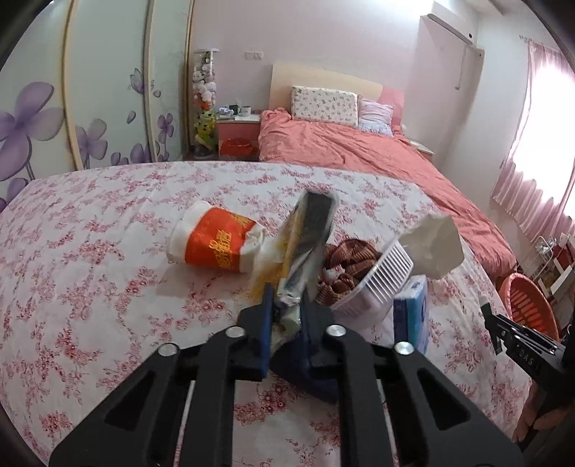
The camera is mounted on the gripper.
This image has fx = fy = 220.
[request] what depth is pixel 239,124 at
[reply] 1.83 m.
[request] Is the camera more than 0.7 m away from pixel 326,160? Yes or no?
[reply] Yes.
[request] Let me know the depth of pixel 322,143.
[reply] 1.42 m.
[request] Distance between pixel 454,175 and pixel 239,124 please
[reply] 2.88 m.
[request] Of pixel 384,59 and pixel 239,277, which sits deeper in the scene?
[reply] Pixel 384,59.
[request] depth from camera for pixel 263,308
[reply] 0.09 m.
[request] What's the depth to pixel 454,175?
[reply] 2.40 m.
